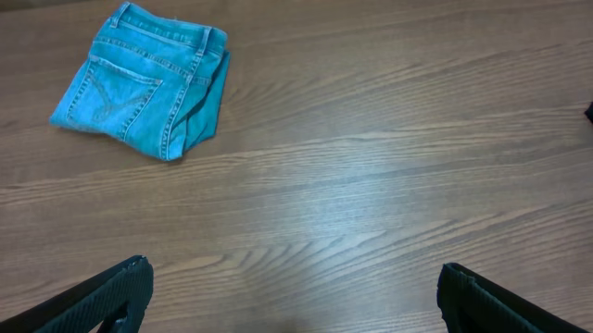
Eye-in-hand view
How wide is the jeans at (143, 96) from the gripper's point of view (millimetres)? 231 mm
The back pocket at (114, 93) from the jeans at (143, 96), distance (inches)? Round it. 2 in
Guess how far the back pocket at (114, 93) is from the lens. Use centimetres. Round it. 49 cm
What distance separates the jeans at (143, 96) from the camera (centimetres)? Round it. 48 cm
